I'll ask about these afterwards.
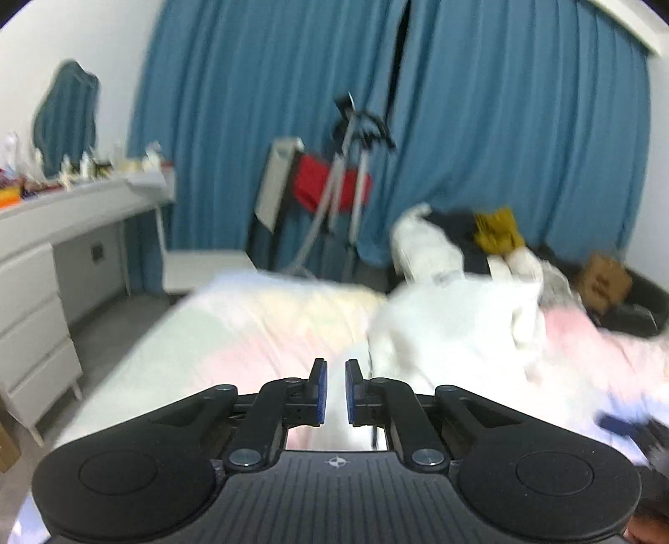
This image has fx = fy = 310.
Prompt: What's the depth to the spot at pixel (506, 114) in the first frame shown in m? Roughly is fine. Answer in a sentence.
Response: The camera is 1.25m from the spot at pixel (506, 114) in the first frame shown.

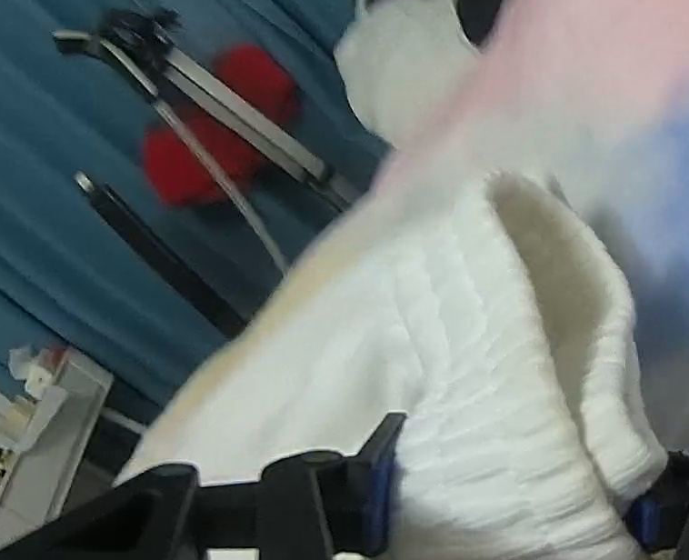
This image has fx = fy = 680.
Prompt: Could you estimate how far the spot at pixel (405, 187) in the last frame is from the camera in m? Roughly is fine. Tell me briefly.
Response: Looks like 0.49m.

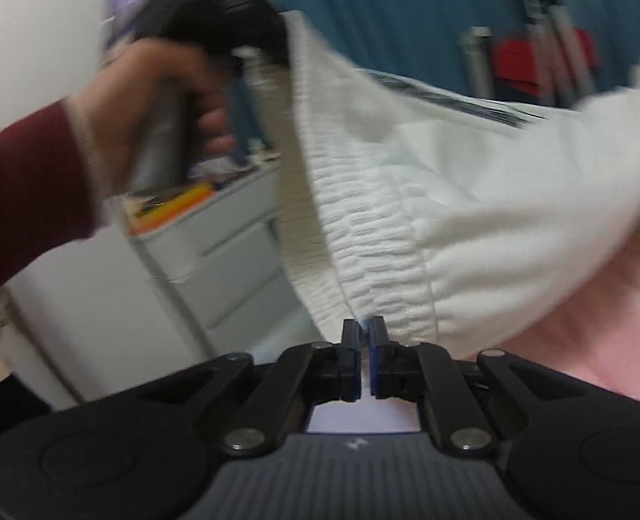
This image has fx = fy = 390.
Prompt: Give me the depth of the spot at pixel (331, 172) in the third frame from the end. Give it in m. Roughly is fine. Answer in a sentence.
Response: It's roughly 1.28m from the lens.

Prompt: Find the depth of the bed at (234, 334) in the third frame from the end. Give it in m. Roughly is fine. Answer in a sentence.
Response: Its depth is about 0.40m.

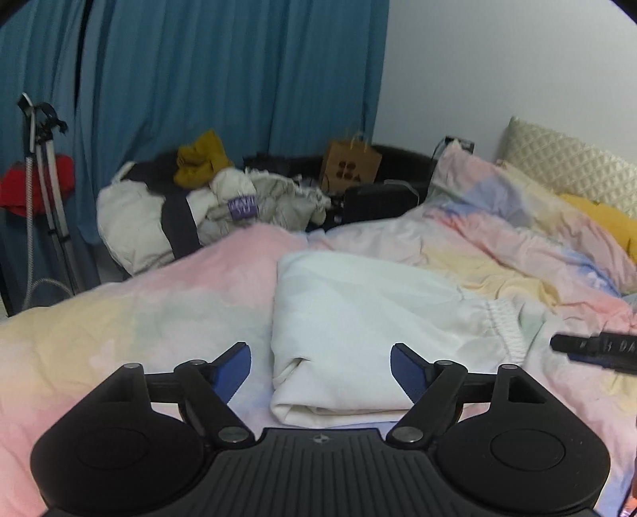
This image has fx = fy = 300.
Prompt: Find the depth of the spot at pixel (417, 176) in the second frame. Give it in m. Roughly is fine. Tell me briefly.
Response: Maybe 0.48m.

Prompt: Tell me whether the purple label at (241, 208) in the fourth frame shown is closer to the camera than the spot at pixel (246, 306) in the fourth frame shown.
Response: No.

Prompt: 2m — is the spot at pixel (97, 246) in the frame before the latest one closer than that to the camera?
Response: Yes.

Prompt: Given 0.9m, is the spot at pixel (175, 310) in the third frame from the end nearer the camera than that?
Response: No.

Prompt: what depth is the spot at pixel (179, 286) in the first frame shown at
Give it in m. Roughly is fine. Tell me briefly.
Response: Depth: 1.05m.

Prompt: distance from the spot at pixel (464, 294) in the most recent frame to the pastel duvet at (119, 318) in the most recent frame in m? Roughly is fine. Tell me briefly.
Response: ~0.64m

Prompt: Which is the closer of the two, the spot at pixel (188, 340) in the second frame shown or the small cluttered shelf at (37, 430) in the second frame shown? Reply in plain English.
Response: The small cluttered shelf at (37, 430) in the second frame shown, I think.

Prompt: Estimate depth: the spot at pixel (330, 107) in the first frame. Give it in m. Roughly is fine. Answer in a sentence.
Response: I'd say 1.34m.

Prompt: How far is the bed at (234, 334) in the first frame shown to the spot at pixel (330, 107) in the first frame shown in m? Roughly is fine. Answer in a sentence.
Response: I get 1.34m.

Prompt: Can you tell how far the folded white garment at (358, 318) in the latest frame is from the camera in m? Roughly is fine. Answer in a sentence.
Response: I'd say 0.40m.

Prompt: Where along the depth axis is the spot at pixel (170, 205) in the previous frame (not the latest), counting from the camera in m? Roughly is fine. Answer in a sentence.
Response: Its depth is about 1.16m.

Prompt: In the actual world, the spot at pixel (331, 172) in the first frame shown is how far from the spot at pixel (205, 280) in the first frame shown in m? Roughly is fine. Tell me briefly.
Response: Approximately 0.68m.

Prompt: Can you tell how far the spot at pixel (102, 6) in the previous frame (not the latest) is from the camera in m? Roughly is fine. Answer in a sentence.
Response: It's 1.16m away.

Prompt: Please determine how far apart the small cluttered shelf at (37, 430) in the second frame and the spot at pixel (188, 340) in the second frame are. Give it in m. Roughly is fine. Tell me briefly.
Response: Just about 0.53m.

